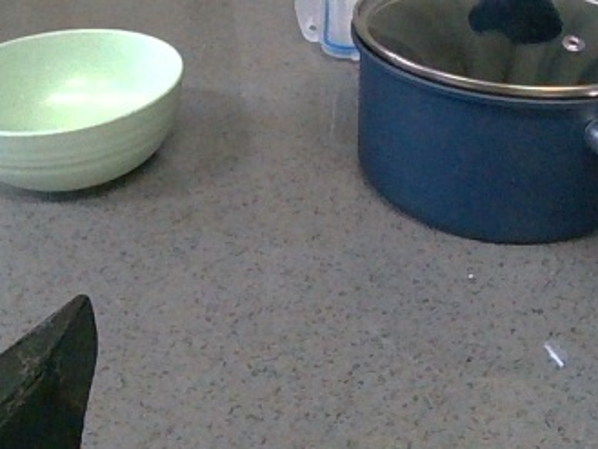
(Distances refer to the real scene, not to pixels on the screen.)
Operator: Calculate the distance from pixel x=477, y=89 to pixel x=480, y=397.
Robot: I get 127 millimeters.
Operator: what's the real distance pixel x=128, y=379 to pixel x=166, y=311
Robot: Around 39 millimeters, point to point.
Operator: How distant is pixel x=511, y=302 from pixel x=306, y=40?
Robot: Straight line: 324 millimeters.
